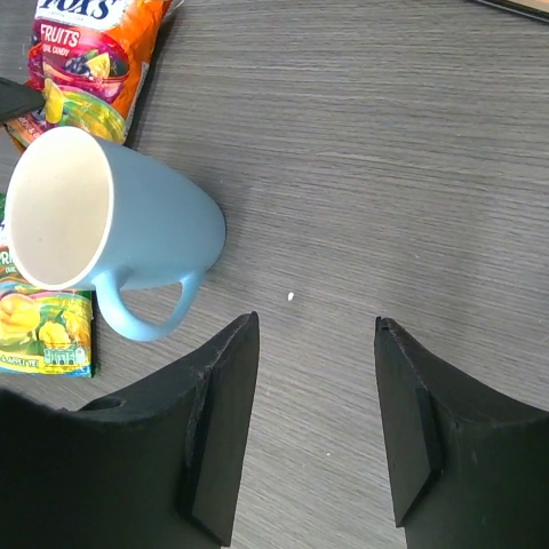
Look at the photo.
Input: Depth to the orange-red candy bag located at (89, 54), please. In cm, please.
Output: 31.0 centimeters
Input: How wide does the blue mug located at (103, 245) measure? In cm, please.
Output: 7.7 centimeters
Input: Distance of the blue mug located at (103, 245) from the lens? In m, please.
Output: 0.205 meters
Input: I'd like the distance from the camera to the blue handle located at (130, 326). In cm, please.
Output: 21.1 centimeters
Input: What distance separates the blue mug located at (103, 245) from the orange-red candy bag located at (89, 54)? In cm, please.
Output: 18.6 centimeters
